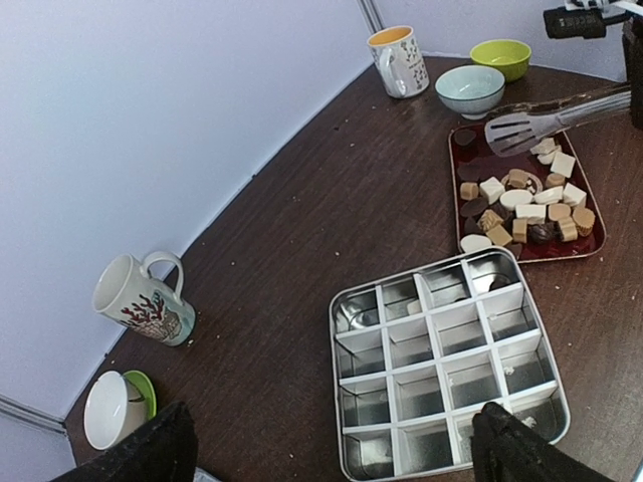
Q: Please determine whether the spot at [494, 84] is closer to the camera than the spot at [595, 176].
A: no
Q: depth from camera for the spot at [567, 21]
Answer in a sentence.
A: Its depth is about 0.183 m.
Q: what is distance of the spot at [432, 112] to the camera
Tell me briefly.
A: 0.529 m, roughly.
